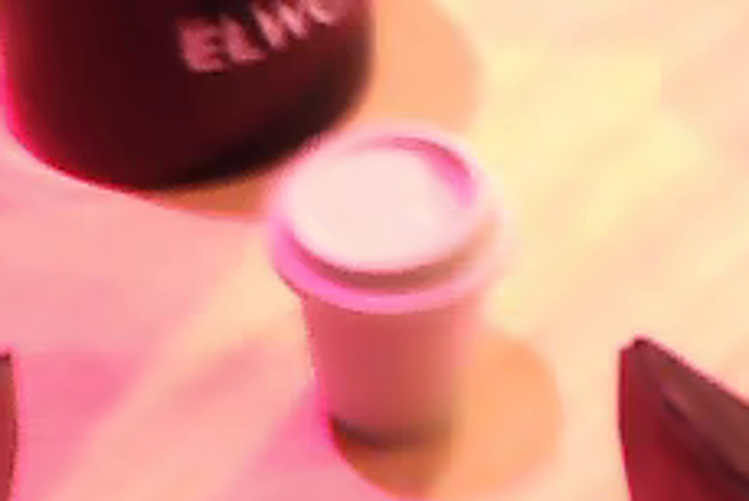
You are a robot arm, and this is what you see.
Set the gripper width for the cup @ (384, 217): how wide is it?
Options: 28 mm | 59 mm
28 mm
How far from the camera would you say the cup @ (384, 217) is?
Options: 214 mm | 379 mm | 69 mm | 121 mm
214 mm
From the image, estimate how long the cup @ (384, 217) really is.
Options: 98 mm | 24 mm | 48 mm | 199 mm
48 mm
